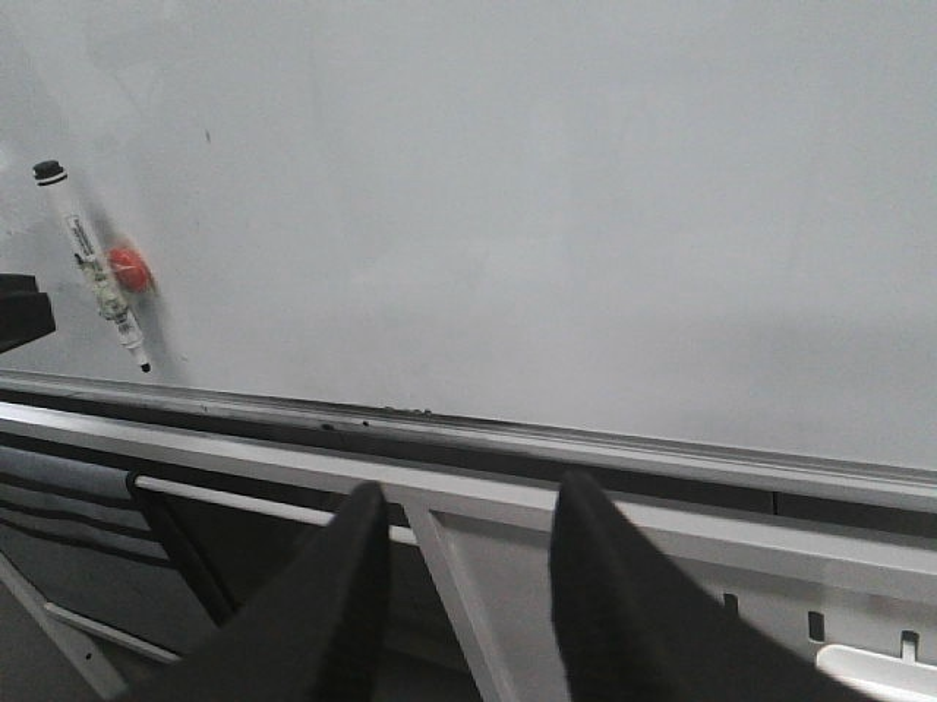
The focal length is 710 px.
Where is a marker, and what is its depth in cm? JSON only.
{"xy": [50, 174], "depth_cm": 39.2}
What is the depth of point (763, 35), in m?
0.22
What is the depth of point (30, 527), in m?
0.79
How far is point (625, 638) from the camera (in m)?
0.08
